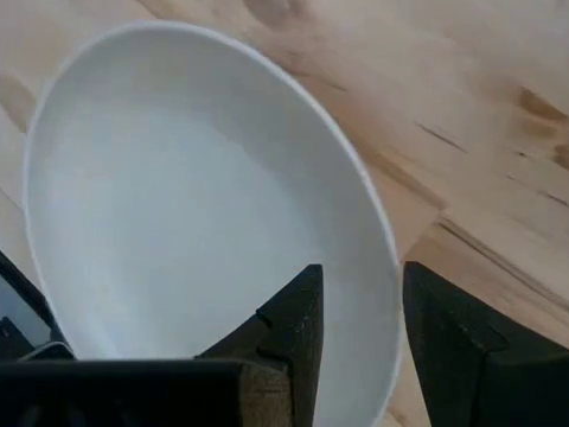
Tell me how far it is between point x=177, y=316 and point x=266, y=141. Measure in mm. Around 115 millimetres.
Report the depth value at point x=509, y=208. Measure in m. Around 0.123 metres.
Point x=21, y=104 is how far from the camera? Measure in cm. Around 24.7 centimetres.
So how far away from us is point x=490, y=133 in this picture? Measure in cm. Around 12.0 centimetres.
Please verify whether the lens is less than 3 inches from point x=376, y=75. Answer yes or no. No.
